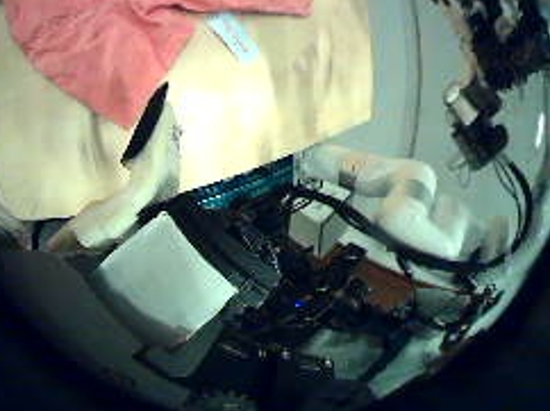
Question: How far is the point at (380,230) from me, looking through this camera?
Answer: about 28.4 cm

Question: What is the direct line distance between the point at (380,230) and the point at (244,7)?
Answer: about 40.7 cm

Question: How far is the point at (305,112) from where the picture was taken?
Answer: about 32.6 cm

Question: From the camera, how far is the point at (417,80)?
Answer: about 62.0 cm

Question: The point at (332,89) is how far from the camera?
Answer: about 35.1 cm

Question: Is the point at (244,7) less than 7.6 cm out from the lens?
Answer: no

